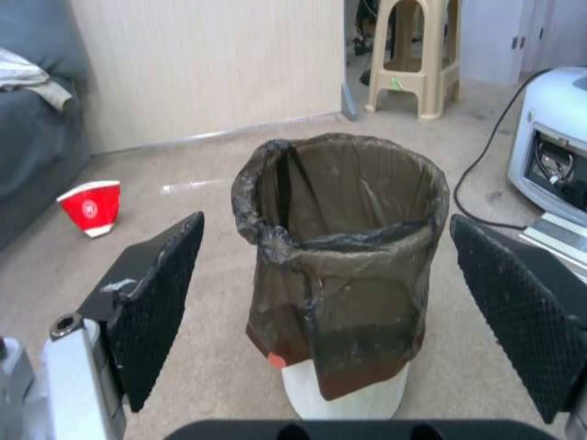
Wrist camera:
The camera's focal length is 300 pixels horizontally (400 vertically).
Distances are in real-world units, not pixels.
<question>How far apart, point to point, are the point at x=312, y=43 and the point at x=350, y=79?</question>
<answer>~0.74m</answer>
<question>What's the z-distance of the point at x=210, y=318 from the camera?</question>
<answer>~0.56m</answer>
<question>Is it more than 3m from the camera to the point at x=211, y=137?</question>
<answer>no</answer>
